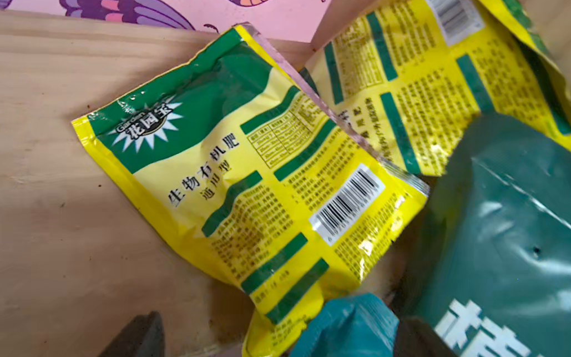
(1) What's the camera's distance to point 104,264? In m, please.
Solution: It's 0.155 m away.
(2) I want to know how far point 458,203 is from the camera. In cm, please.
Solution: Its depth is about 16.7 cm.
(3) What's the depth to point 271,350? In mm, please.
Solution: Roughly 147 mm.
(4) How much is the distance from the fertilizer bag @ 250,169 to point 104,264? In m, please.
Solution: Approximately 0.070 m.
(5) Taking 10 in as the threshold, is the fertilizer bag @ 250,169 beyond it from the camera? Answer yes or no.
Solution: no
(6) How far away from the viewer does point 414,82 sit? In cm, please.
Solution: Its depth is about 18.2 cm.
